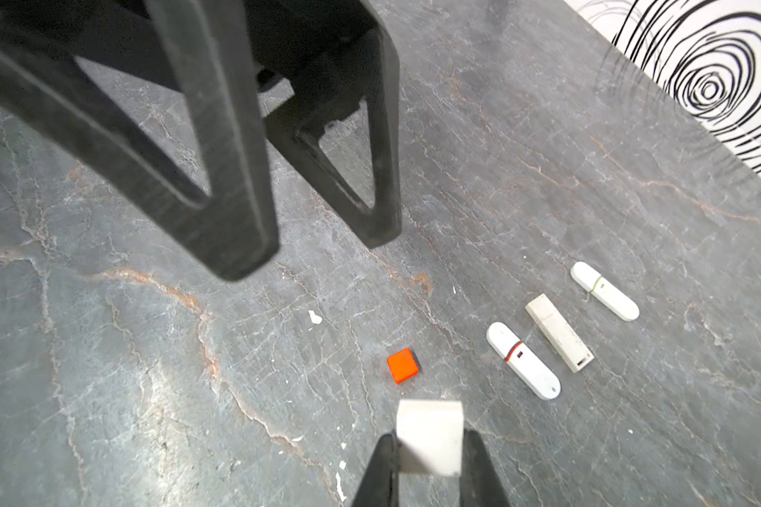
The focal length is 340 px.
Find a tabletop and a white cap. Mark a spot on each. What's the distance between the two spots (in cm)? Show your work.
Tabletop: pixel (529, 139), depth: about 37.0 cm
White cap: pixel (429, 421), depth: about 8.9 cm
Offset in the image plane: about 19.5 cm
Depth offset = 37.0 - 8.9 = 28.1 cm
Straight-line distance = sqrt(offset in the image plane^2 + depth offset^2) = sqrt(19.5^2 + 28.1^2) = 34.2 cm
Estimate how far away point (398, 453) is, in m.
0.089
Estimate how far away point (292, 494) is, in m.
0.187
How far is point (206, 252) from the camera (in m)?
0.069
